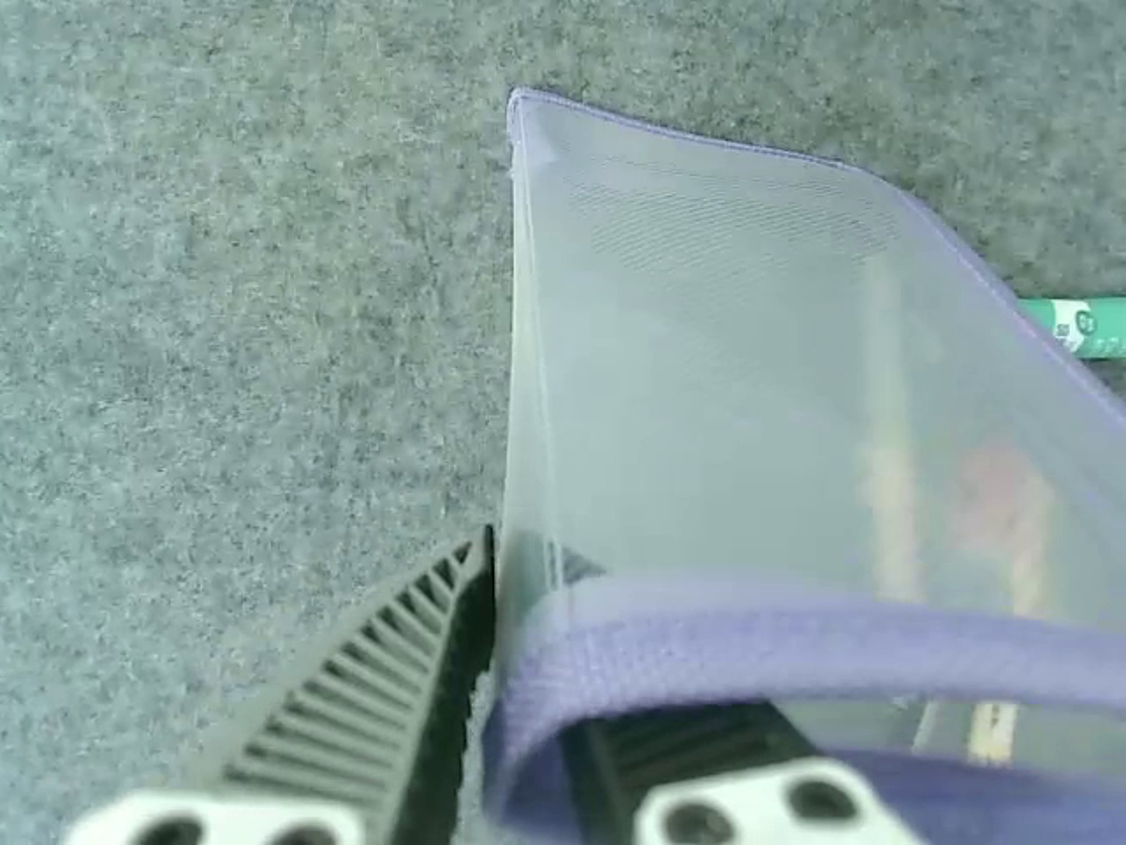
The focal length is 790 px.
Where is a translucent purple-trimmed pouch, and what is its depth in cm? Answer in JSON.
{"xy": [741, 388], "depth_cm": 22.3}
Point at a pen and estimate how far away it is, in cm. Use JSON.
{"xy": [1077, 324], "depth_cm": 24.6}
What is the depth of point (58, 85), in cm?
25.6
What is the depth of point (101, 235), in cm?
25.5
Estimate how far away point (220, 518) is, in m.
0.26
